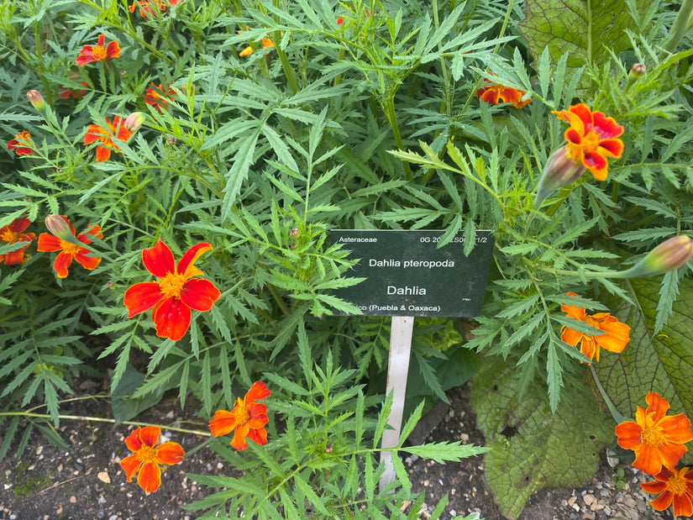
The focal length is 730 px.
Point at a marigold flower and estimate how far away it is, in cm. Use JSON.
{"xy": [171, 290], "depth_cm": 37.2}
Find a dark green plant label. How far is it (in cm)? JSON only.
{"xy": [416, 273], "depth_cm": 40.4}
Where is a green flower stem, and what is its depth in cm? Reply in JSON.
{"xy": [606, 398], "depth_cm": 44.0}
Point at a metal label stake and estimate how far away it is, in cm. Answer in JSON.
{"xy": [396, 388], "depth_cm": 45.4}
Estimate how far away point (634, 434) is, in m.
0.417
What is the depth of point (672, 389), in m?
0.463
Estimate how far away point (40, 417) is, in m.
0.546
